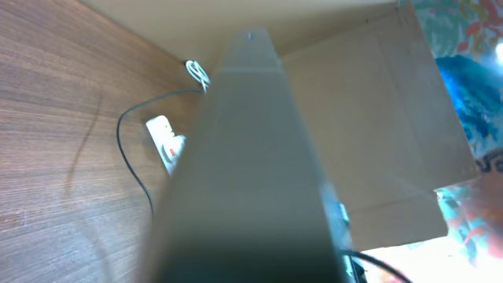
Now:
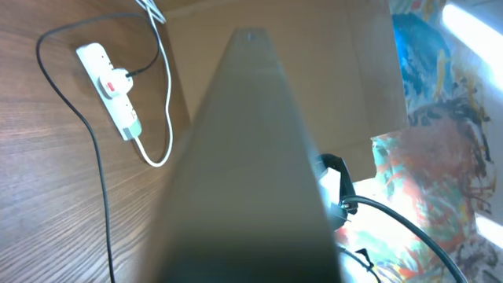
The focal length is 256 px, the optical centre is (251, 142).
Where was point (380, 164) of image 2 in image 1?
[450, 218]
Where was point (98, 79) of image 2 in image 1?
[162, 146]
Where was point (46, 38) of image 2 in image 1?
[125, 116]
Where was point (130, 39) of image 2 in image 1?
[188, 109]
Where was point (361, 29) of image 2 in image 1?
[406, 79]
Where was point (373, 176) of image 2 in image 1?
[445, 234]
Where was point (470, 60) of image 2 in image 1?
out of view
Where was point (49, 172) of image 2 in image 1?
[120, 232]
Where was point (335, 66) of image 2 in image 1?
[383, 117]
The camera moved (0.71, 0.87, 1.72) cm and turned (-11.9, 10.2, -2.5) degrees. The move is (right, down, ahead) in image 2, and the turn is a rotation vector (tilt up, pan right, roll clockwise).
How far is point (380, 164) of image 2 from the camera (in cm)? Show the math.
Same point in image 1: (450, 218)
Lens distortion: small
Without the rotation = (450, 218) rotated by (11.9, -10.2, 2.5) degrees = (378, 164)
Disparity in x = 378 − 380 = -2 px, too small to triangulate
Depth by eye ≈ 241.0 cm
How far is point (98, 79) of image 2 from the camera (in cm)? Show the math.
Same point in image 1: (162, 146)
Lens distortion: small
Without the rotation = (162, 146) rotated by (11.9, -10.2, 2.5) degrees = (105, 85)
Disparity in x = 105 − 98 = 7 px, too small to triangulate
Depth by eye ≈ 49.8 cm
